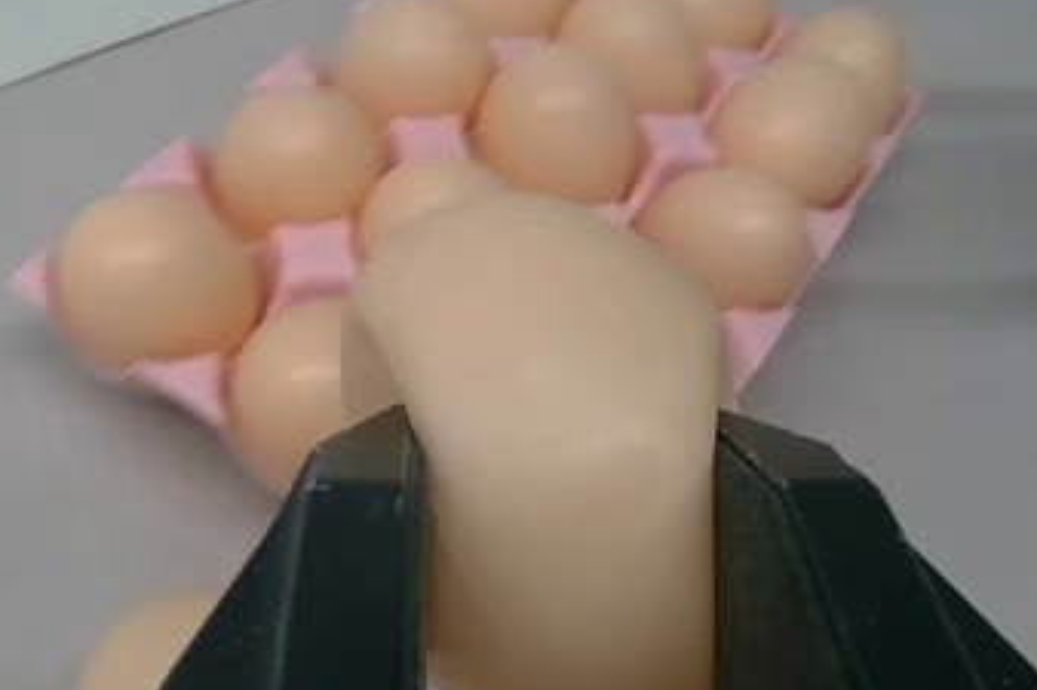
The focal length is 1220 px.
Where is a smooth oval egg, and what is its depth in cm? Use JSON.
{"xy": [728, 225], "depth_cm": 26.0}
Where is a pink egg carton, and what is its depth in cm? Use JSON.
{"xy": [311, 259], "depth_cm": 24.7}
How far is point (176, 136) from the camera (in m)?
0.31
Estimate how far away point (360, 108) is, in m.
0.27
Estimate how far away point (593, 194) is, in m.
0.28
